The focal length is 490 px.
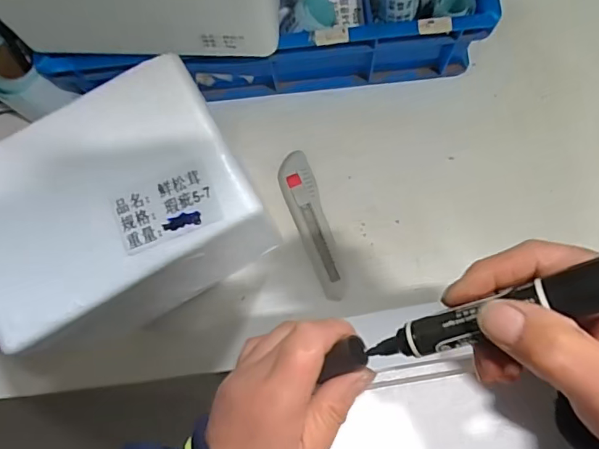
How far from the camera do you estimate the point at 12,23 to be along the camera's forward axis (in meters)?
0.416

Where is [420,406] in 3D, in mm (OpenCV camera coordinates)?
(64, 96, 259)

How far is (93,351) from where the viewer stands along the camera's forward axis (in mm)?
510

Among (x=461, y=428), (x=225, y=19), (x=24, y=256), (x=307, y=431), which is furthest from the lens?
(x=225, y=19)

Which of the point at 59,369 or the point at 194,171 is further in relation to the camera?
the point at 59,369

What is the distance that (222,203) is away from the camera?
29.8 cm

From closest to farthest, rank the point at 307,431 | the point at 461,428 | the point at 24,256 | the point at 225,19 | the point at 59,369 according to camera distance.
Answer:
1. the point at 307,431
2. the point at 461,428
3. the point at 24,256
4. the point at 225,19
5. the point at 59,369

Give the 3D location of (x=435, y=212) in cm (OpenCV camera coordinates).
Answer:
(14.7, -1.3, 52.6)

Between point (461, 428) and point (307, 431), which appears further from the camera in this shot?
point (461, 428)

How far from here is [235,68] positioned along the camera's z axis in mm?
518

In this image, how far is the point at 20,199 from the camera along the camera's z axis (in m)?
0.298

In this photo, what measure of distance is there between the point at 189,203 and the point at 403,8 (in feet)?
1.045

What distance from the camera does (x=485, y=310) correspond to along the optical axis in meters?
0.192

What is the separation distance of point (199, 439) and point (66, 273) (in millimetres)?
127

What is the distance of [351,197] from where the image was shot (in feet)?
1.717

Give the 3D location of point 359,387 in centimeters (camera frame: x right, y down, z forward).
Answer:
(3.0, 8.0, 24.1)

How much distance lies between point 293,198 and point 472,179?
0.194m

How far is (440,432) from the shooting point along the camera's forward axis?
259mm

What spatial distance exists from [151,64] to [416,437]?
0.874 ft

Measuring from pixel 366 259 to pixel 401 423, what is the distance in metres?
0.266

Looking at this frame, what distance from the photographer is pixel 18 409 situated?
1.436 metres

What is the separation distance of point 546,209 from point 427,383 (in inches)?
13.05

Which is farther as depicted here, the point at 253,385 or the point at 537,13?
the point at 537,13
